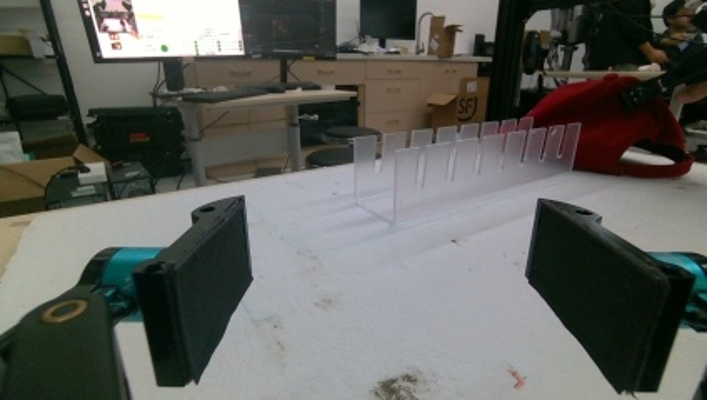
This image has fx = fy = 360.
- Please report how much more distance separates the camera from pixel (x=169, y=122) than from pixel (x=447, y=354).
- by 207.0 cm
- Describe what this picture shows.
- A gripper with two black jaws is open over a white tabletop holding a clear slotted rack and a red cap, with desks, monitors and boxes in the room behind.
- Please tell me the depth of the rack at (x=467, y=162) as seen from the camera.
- 35.5 cm or so.
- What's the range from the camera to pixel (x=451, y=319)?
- 20.5 cm from the camera.
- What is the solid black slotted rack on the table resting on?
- The rack is clear, not black; it's on a white tabletop.
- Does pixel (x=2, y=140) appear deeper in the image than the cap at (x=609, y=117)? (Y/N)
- Y
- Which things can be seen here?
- There are two gripper jaws, a clear slotted rack, a red cap, a white tabletop, monitors, desks, drawers, stools, cardboard boxes and people in the background.
